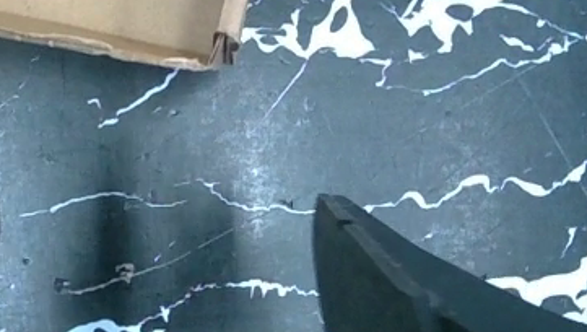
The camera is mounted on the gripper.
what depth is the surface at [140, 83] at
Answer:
23.0 centimeters
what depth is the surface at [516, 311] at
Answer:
8.9 centimeters
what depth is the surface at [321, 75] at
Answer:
24.3 centimeters
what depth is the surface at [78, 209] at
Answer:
22.6 centimeters
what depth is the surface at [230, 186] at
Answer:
23.6 centimeters
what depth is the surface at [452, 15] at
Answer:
25.3 centimeters
